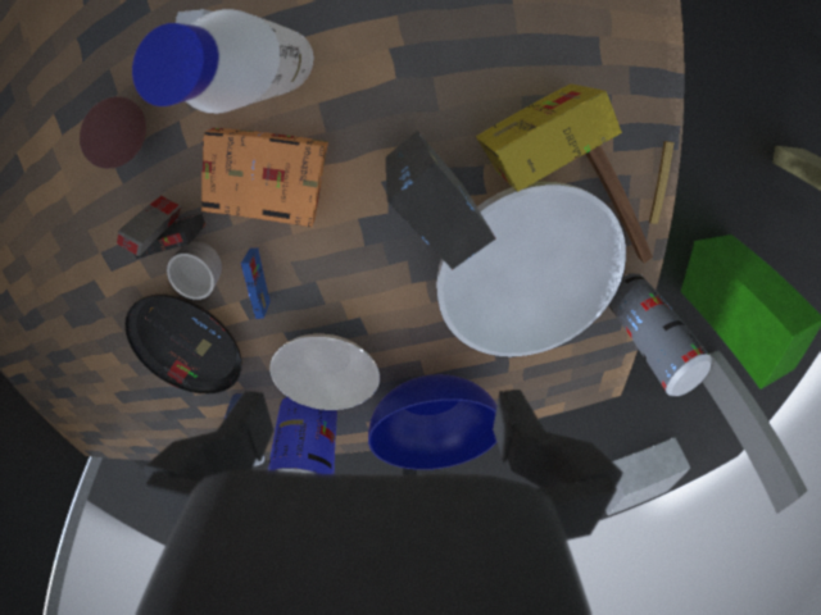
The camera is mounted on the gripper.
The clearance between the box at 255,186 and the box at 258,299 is 36 millimeters.
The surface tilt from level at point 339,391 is 41 deg.
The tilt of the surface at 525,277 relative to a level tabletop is 0 deg.
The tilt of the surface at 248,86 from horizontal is 68 deg.
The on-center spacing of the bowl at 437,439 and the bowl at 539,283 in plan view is 204 millimeters.
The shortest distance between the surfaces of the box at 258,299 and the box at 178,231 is 45 millimeters.
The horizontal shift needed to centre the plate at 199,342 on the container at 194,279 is 115 millimeters.
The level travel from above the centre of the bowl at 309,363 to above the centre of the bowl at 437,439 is 137 millimeters.
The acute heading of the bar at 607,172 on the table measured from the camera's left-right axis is 47 deg.
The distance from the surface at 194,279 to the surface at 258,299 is 76 millimeters.
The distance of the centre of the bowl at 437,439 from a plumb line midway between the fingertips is 247 millimeters.
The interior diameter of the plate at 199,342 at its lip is 147 millimeters.
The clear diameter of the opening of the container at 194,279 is 43 millimeters.
